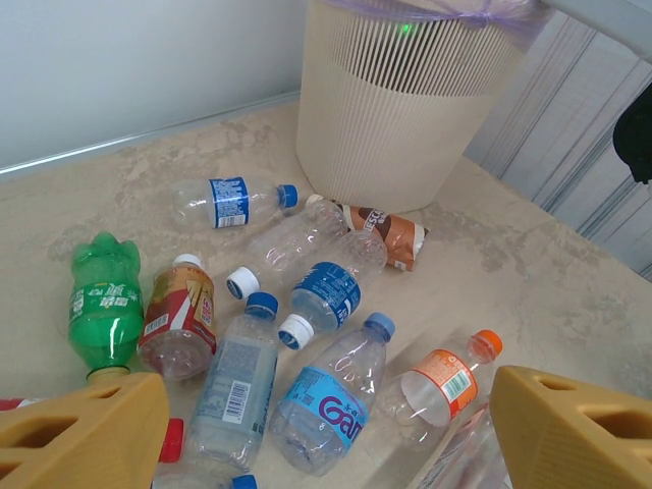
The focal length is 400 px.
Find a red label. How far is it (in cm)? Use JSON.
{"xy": [181, 297], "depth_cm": 35.4}
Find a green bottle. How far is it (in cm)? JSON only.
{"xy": [105, 326], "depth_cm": 33.3}
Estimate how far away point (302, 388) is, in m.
0.34
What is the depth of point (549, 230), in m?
0.64
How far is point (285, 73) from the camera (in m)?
0.83
